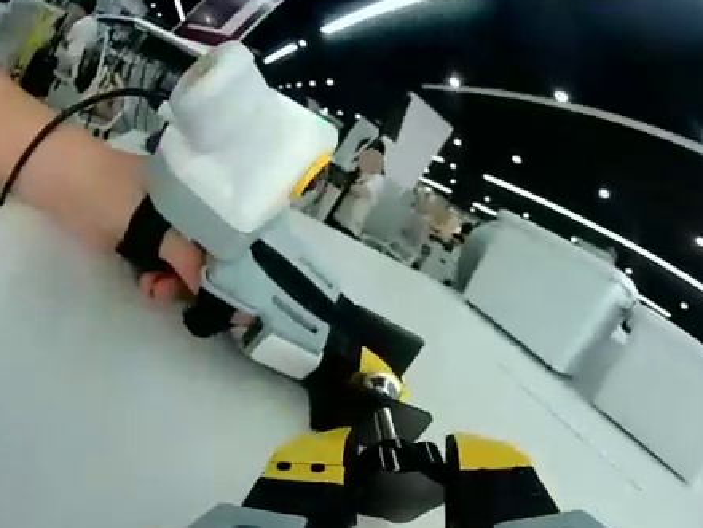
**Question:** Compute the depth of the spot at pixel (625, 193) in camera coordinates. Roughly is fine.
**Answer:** 3.2 metres or so.

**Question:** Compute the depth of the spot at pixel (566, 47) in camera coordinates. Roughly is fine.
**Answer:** 2.1 metres or so.

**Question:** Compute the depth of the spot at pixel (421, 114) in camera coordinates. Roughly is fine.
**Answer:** 4.3 metres or so.

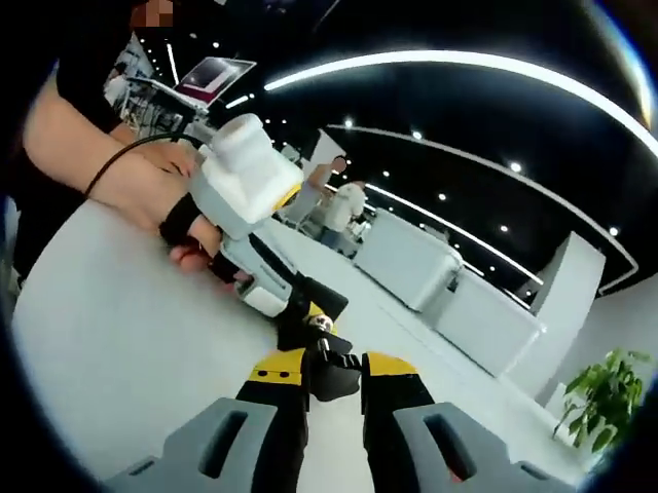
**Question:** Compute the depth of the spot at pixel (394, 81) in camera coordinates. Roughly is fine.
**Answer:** 2.3 metres or so.

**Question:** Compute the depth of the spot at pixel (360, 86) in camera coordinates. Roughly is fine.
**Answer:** 2.7 metres or so.

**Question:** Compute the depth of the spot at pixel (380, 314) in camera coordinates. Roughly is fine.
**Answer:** 0.5 metres or so.

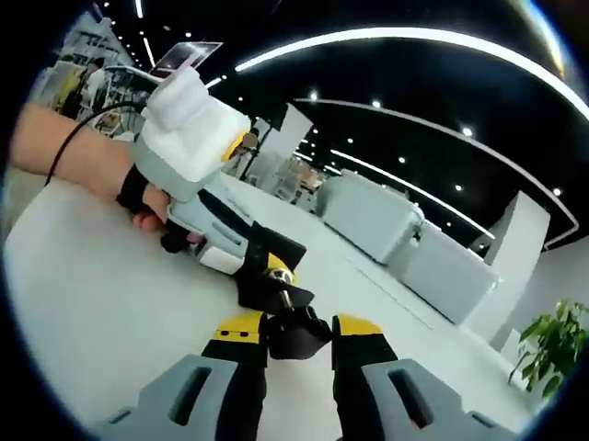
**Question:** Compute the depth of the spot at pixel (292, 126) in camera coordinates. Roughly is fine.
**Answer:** 4.2 metres or so.

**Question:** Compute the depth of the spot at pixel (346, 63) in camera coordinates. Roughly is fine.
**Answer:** 2.3 metres or so.

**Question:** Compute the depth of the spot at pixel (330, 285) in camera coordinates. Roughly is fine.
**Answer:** 0.3 metres or so.

